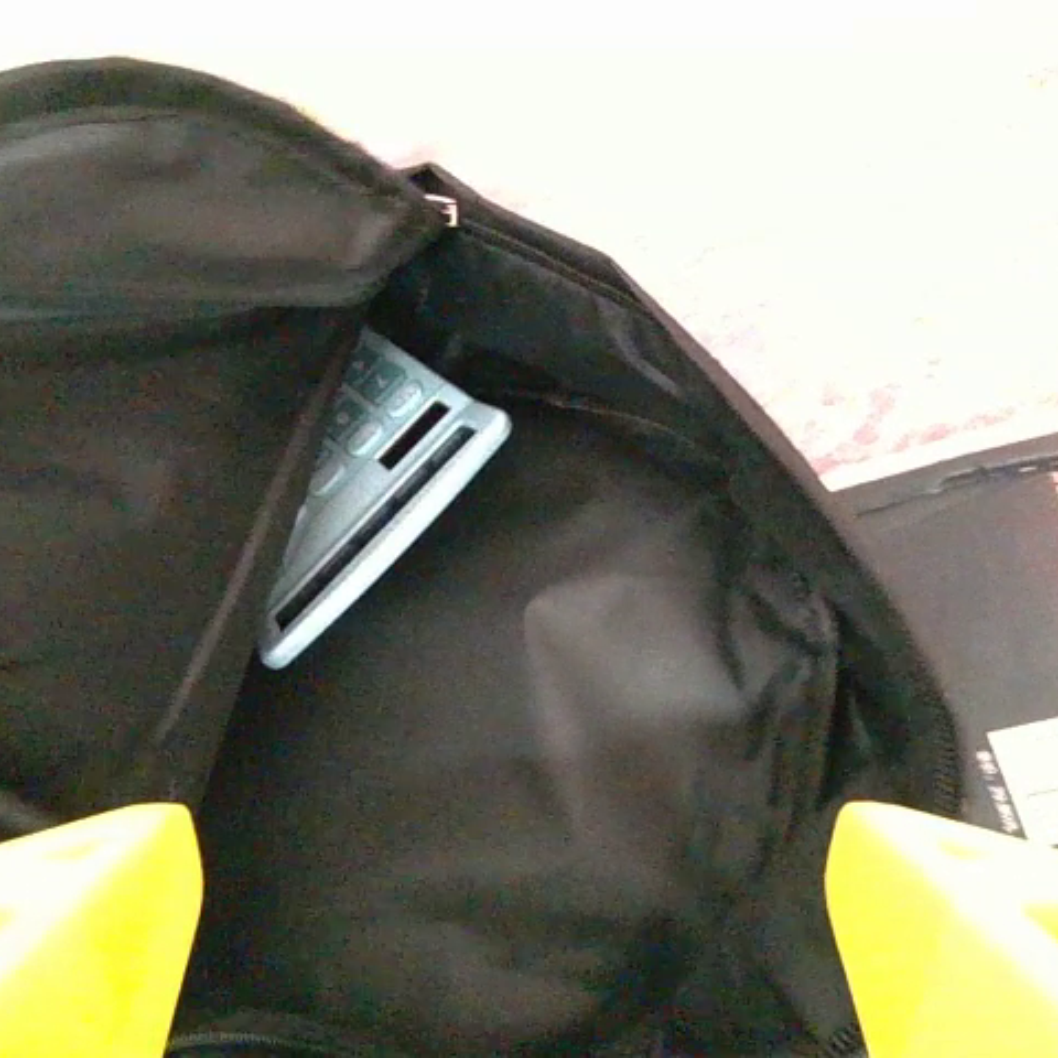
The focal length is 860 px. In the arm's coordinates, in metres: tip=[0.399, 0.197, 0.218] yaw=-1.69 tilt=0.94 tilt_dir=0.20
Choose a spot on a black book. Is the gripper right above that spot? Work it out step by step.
Black book: at (1052, 662)
Spot straight below the gripper: (767, 881)
Error right in the picture ≈ 0.088 m
Error up in the picture ≈ 0.056 m
Picture right, in the arm's axes = (cos(yaw), sin(yaw)) = (cos(-1.69), sin(-1.69)) = (-0.119, -0.993)
Picture up, in the arm's axes = (-sin(yaw), cos(yaw)) = (0.993, -0.119)
Move = error right · picture right + error up · picture up = 0.088 · (-0.119, -0.993) + 0.056 · (0.993, -0.119) = (0.045, -0.094) m
Target = tip + move = (0.399, 0.197) + (0.045, -0.094) = (0.444, 0.103) m
Distance to move = √(0.045² + (-0.094)²) = 0.104 m
Lined up (within 0.02 m)? 0.104 ≥ 0.02, so no
